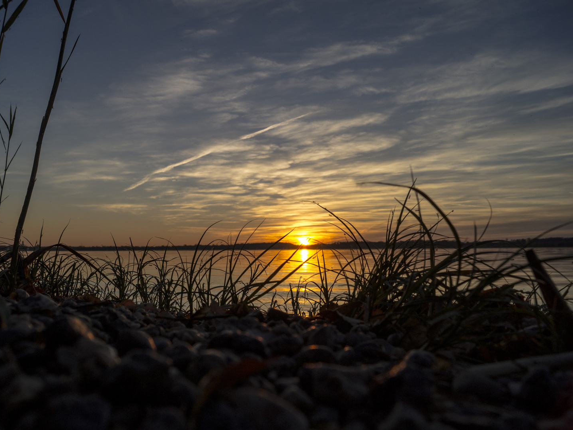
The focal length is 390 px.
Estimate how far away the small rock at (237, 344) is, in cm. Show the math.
Opposite edges: (210, 339), (266, 348)
Physical size ~ 5.4 cm
Apparent size = sqrt((266 - 210)**2 + (348 - 339)**2) = 57 px
Depth = focal length * physical size / apparent size = 390 * 5.4 / 57 = 36.9 cm
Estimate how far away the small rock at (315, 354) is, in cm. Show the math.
Opposite edges: (294, 357), (334, 355)
Physical size ~ 3.8 cm
Apparent size = sqrt((334 - 294)**2 + (357 - 355)**2) = 40 px
Depth = focal length * physical size / apparent size = 390 * 3.8 / 40 = 37.0 cm
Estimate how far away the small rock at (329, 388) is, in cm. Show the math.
Opposite edges: (300, 382), (368, 389)
Physical size ~ 4.9 cm
Apparent size = sqrt((368 - 300)**2 + (389 - 382)**2) = 68 px
Depth = focal length * physical size / apparent size = 390 * 4.9 / 68 = 28.1 cm
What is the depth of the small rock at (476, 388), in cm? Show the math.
Opposite edges: (454, 379), (506, 393)
Physical size ~ 4.3 cm
Apparent size = sqrt((506 - 454)**2 + (393 - 379)**2) = 54 px
Depth = focal length * physical size / apparent size = 390 * 4.3 / 54 = 31.1 cm
